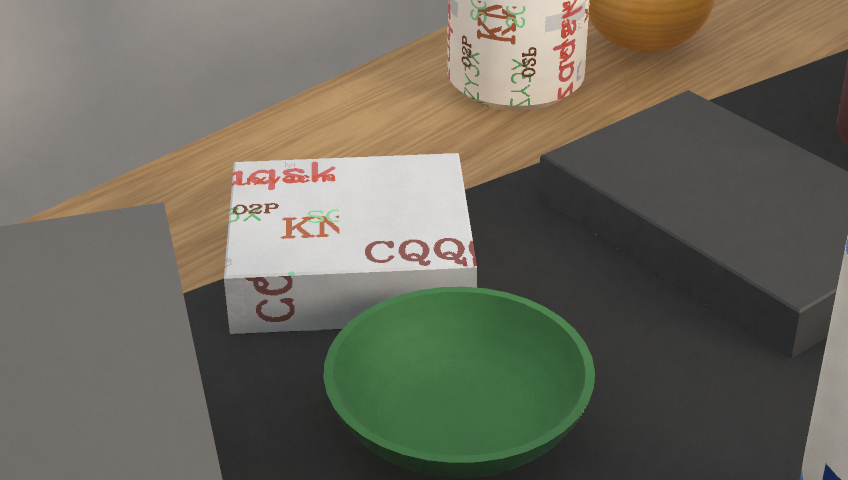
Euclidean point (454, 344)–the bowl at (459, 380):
0.014 m
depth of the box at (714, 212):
0.531 m
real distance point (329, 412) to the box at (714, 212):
0.166 m
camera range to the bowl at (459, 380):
0.480 m
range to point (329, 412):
0.474 m
